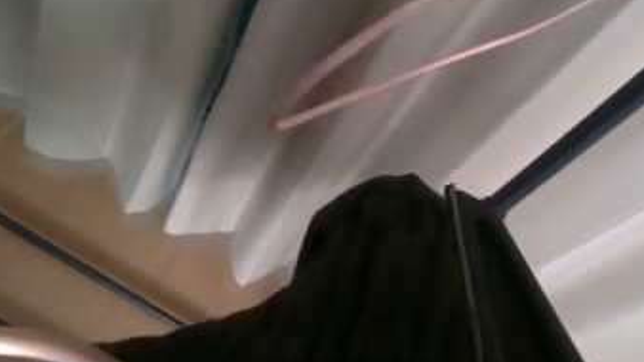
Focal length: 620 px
Between point (176, 309) and point (429, 25), how far is it, in centimeters? Use a full sentence. Point (176, 309) lies at a distance from point (429, 25) of about 71.3 cm.
Camera distance of point (176, 284), in centimeters? Use a full sentence. Point (176, 284) lies at roughly 118.1 cm from the camera.
Quick one: depth of point (176, 309), in centimeters? Use a full sentence. The camera is separated from point (176, 309) by 115.9 cm.
the depth at point (115, 202), in centimeters? Use a full sentence. Point (115, 202) sits 121.2 cm from the camera.
Tell me by how much point (16, 244) is farther from the camera than point (429, 25). Measure in centimeters. Use a full sentence. Along the optical axis, point (16, 244) is offset behind point (429, 25) by 35.9 cm.
What's the camera's distance to point (35, 225), in centimeters? Use a full sentence. Point (35, 225) sits 113.7 cm from the camera.
What's the depth of point (94, 322) in this frame, in centimeters? Use a full sentence. The range from the camera to point (94, 322) is 109.1 cm.
how far between point (16, 244) and point (35, 225)
Measure in centimeters. Use a full sentence. Point (16, 244) and point (35, 225) sit about 4.8 cm from each other.
